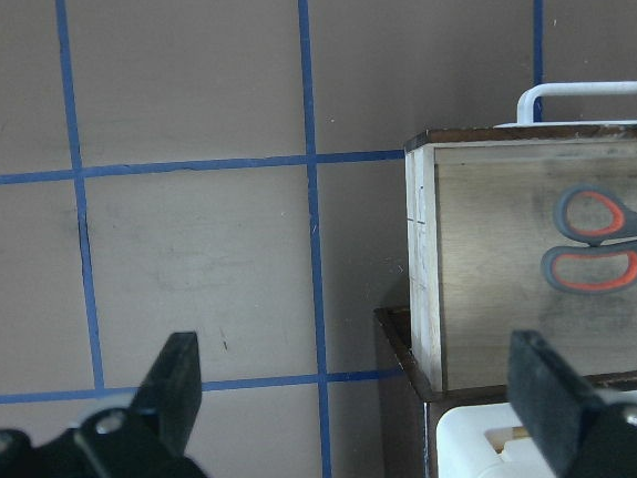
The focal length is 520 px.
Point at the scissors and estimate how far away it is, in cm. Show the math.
Location: (626, 223)
Endpoints: (592, 294), (616, 197)
Apparent size = √((616 − 592)² + (294 − 197)²) = 100 px
True size ≈ 8.3 cm
Distance from the camera = focal length × true size ÷ apparent size = 520 × 8.3 ÷ 100 = 43.2 cm
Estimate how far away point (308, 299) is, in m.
0.55
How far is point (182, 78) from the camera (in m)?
0.52
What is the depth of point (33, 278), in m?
0.54
